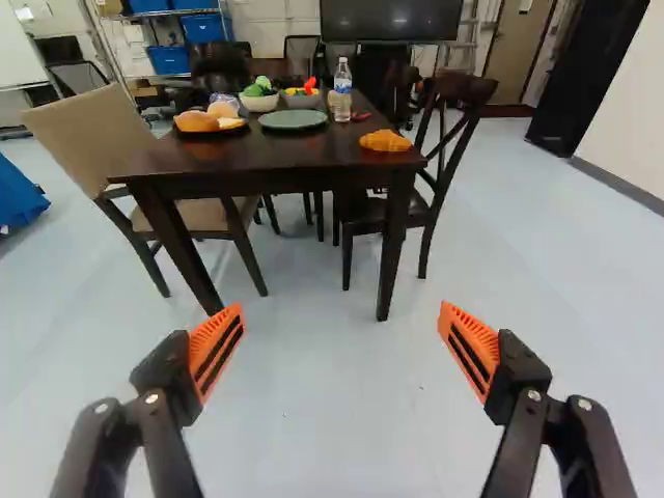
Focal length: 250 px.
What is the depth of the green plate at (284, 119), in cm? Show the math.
Actual span ≈ 24.3 cm
Edges: (258, 119), (327, 119)
Span in the image = 327 − 258 = 69 px
Depth = focal length × actual span ÷ span in the image = 250 × 24.3 ÷ 69 = 88.0 cm
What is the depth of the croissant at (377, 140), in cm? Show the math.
Actual span ≈ 13.2 cm
Edges: (359, 140), (408, 140)
Span in the image = 408 − 359 = 49 px
Depth = focal length × actual span ÷ span in the image = 250 × 13.2 ÷ 49 = 67.3 cm
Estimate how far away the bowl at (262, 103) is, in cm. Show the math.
Actual span ≈ 13.7 cm
Edges: (242, 103), (277, 103)
Span in the image = 277 − 242 = 35 px
Depth = focal length × actual span ÷ span in the image = 250 × 13.7 ÷ 35 = 97.9 cm
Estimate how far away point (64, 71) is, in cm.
203.9
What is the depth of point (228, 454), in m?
0.735
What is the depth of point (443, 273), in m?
1.295
